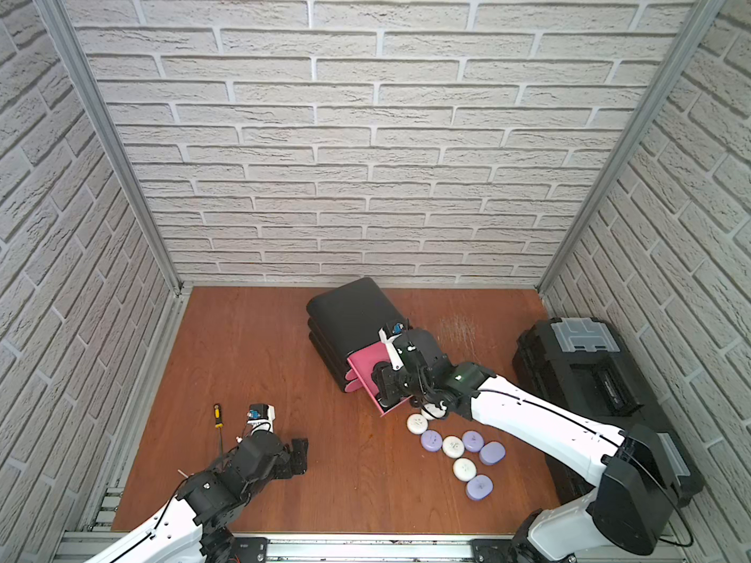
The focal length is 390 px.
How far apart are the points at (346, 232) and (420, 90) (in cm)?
40.3
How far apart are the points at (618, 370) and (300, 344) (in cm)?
74.3
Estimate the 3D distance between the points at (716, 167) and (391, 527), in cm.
90.9
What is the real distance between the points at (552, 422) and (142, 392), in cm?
97.3
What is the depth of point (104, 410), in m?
0.905
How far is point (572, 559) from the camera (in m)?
0.755
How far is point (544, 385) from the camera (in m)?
0.884
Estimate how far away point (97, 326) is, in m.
0.869
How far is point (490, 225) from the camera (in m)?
1.101
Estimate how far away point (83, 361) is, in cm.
82.2
